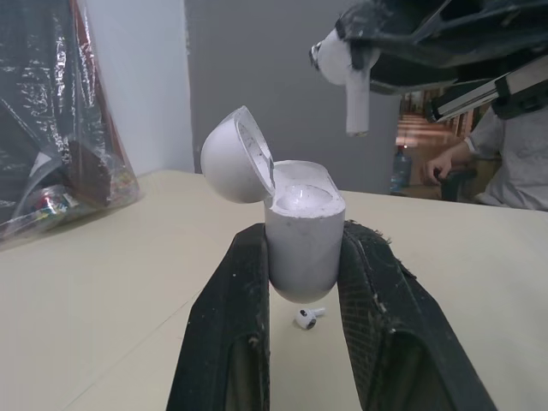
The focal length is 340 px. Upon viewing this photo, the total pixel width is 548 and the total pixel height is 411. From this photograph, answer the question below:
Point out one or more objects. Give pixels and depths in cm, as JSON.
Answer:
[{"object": "hinged lid", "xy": [233, 156], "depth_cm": 7.5}, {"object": "earbud case", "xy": [301, 232], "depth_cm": 7.7}]

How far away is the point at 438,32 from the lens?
2.97 inches

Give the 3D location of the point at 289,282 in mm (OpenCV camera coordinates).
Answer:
(4, 19, 84)

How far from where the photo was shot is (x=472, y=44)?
0.253ft

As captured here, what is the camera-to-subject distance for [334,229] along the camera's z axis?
0.079 meters

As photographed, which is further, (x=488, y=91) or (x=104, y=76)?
(x=104, y=76)

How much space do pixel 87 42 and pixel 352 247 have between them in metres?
0.637

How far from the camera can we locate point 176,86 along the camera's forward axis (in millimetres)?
828

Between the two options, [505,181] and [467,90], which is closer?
[467,90]

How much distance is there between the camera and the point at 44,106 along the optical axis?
48.3cm

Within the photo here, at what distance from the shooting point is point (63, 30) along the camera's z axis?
0.515 meters

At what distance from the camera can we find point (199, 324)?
2.42 inches

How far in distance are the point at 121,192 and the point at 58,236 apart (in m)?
0.125

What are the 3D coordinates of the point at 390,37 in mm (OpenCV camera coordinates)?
(27, -38, 76)

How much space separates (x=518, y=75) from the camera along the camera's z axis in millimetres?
106

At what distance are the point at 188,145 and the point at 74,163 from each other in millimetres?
410
